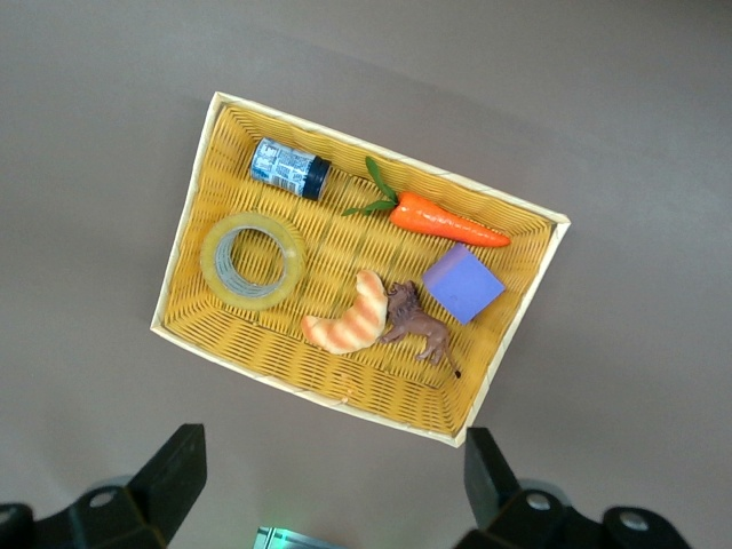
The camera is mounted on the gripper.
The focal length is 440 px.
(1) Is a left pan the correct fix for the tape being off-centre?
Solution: Yes.
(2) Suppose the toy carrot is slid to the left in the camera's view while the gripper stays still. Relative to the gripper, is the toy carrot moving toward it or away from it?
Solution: Toward it.
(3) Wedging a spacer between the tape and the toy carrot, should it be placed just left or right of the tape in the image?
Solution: Right.
